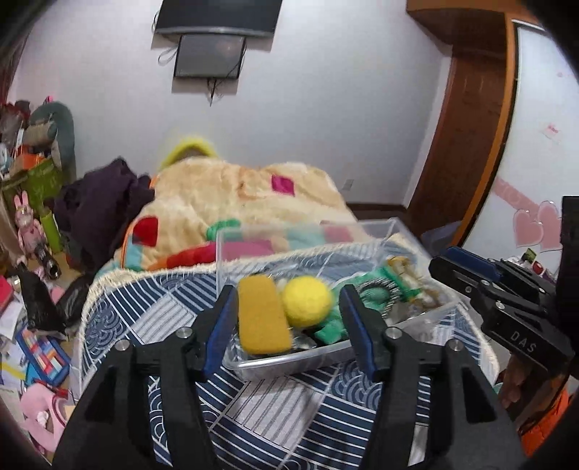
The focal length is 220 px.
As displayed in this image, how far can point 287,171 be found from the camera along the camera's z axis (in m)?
0.786

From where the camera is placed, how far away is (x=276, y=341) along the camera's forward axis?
14.9 cm

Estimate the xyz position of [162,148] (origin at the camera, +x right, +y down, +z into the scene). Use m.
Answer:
(-0.806, -0.546, 1.169)

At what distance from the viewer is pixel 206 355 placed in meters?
0.069

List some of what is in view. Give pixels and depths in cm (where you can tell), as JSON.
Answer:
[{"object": "bin", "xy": [289, 357], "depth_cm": 14.4}, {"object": "dark purple garment", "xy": [97, 206]}]

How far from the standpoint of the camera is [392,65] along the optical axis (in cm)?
126.9

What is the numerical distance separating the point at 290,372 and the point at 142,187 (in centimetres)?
61.3

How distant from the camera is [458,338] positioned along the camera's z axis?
218 millimetres

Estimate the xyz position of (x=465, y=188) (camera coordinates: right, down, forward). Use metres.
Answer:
(1.548, -0.404, 1.474)

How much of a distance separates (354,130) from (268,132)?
0.685m

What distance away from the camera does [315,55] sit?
1.117 m

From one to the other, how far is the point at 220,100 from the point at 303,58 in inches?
23.86

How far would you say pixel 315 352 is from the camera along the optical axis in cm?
14.9

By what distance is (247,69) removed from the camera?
1.063 meters

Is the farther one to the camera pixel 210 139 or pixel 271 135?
pixel 271 135

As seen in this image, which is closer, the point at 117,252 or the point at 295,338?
the point at 295,338

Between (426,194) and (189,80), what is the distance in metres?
2.253

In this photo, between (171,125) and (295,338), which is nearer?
(295,338)
